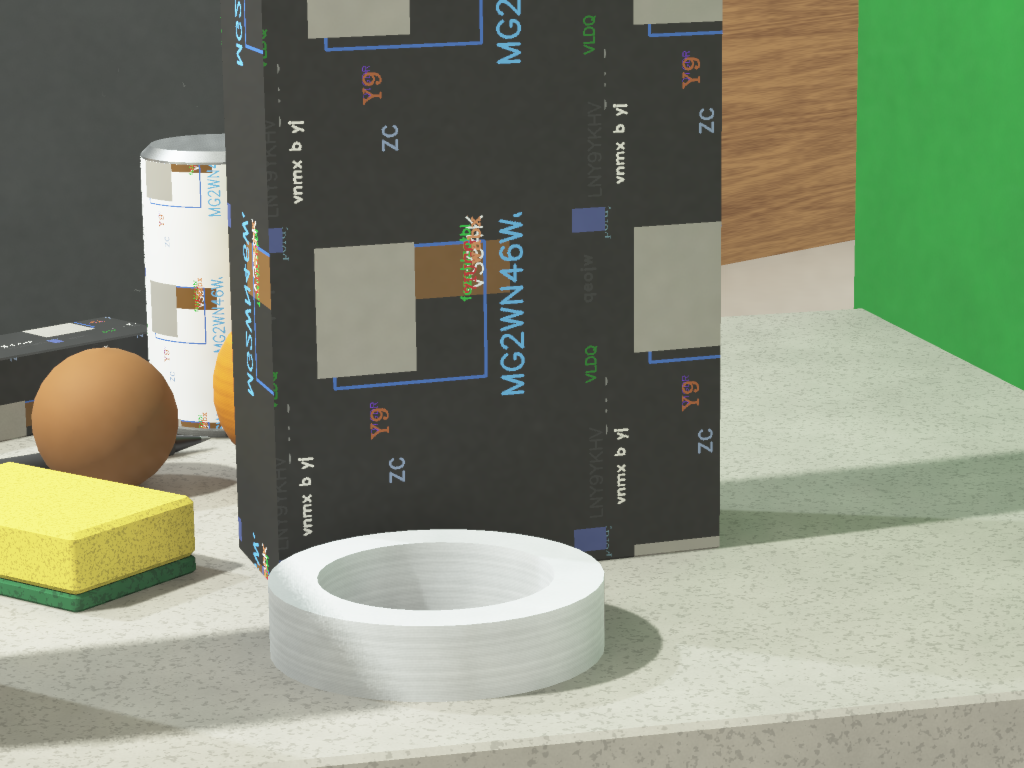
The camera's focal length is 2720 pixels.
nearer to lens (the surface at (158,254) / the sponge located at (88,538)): sponge located at (88,538)
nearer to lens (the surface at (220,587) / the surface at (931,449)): surface at (220,587)
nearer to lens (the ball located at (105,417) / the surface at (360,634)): surface at (360,634)
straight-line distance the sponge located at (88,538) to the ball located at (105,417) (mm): 131
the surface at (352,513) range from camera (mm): 932
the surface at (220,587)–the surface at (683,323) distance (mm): 186
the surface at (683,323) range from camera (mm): 958
